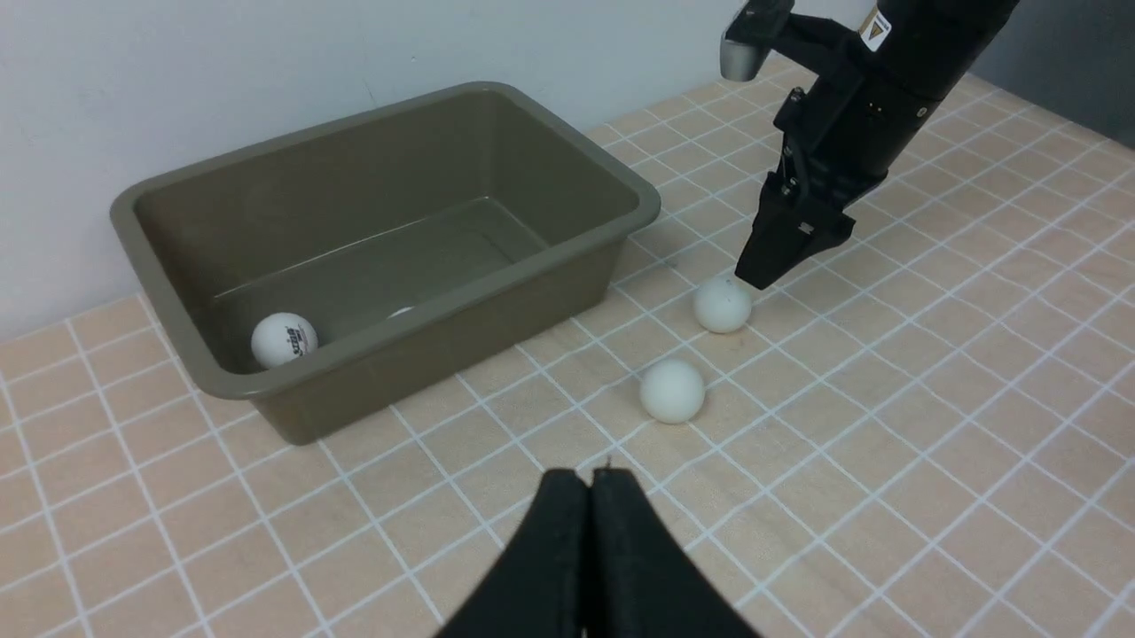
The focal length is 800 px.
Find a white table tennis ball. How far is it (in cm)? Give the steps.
Location: (671, 391)
Edge pixels: (644, 406), (701, 377)
Apparent span = √((701 - 644)² + (406 - 377)²) = 64 px
Actual span ≈ 4.0 cm
Depth = focal length × actual span / apparent span = 800 × 4.0 / 64 = 50.0 cm
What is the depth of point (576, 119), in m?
0.76
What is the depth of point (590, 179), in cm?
57.5
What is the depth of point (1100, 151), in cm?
79.5
